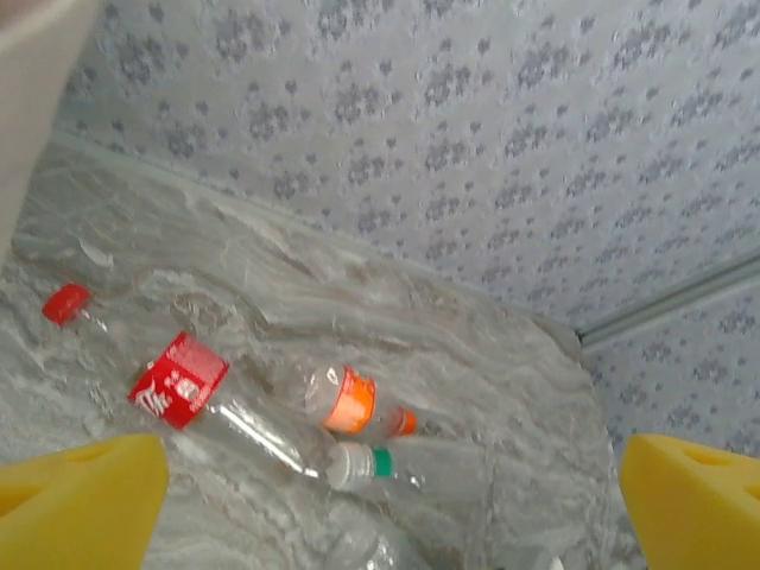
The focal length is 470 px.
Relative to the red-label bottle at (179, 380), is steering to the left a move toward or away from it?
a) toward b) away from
a) toward
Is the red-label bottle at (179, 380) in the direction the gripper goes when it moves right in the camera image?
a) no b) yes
a) no
